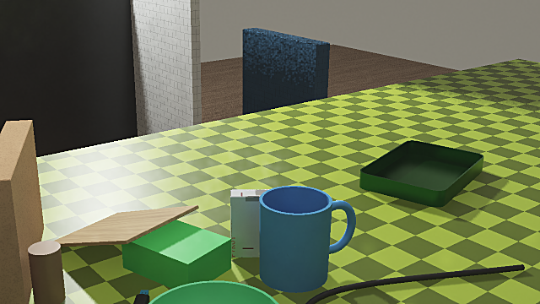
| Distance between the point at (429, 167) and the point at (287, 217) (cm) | 45.6 |
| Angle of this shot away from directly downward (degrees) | 71 |
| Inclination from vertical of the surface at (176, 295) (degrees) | 34 |
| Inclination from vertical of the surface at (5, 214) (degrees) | 0 |
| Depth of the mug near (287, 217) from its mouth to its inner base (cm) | 8.8 |
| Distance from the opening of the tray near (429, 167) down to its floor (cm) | 2.3 |
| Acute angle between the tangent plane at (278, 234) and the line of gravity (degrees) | 1 |
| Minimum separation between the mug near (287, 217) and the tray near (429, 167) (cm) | 20.3 |
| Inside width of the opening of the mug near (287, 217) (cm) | 7.2 |
